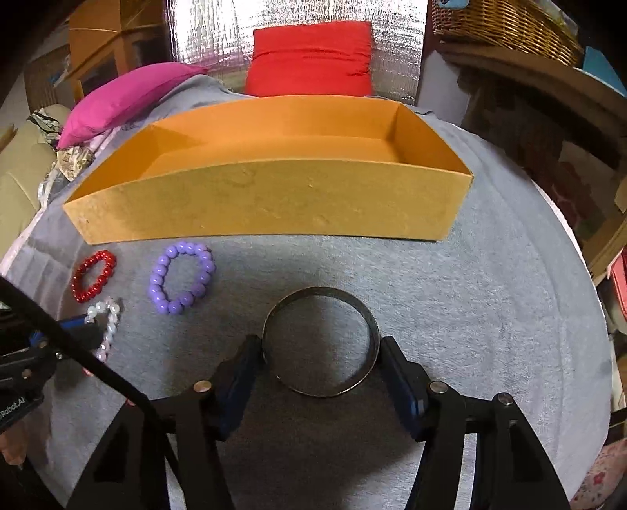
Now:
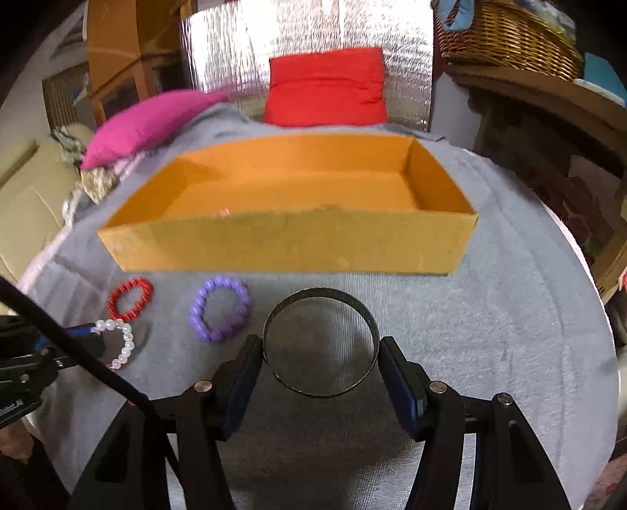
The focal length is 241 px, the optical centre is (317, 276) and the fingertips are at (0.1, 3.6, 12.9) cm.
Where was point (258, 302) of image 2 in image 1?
[223, 269]
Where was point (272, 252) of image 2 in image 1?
[239, 212]
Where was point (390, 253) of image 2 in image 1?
[373, 213]
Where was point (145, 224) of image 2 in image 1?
[109, 190]
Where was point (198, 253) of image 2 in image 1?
[161, 218]
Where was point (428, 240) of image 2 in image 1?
[416, 200]
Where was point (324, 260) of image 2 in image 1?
[298, 221]
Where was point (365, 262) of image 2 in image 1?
[345, 223]
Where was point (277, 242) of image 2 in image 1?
[245, 200]
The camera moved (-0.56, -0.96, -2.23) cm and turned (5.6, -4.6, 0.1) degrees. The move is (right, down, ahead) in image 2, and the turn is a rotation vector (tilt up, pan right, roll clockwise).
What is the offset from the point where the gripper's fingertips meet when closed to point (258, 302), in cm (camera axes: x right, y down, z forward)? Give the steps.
In image 1: (223, 269)
Lens distortion: too large to triangulate
Estimated depth ≈ 18.1 cm
Right of the camera ≈ -4.6 cm
Down from the camera ≈ 2.0 cm
From the fingertips = (right, down, depth) − fingertips = (-4.6, 2.0, 18.1) − (0.1, 3.6, 12.9) = (-4.7, -1.6, 5.2) cm
Would closing now pinch that exact spot? no
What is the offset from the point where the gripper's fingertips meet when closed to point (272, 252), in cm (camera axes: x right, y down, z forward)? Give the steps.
In image 1: (239, 212)
Lens distortion: too large to triangulate
Estimated depth ≈ 18.4 cm
Right of the camera = (x − centre x) × depth ÷ focal length = (272 − 317) × 18.4 ÷ 241 = -3.4 cm
Down from the camera = (y − centre y) × depth ÷ focal length = (252 − 276) × 18.4 ÷ 241 = -1.8 cm
From the fingertips = (right, down, depth) − fingertips = (-3.4, -1.8, 18.4) − (0.1, 3.6, 12.9) = (-3.5, -5.4, 5.5) cm
Would closing now pinch that exact spot? no
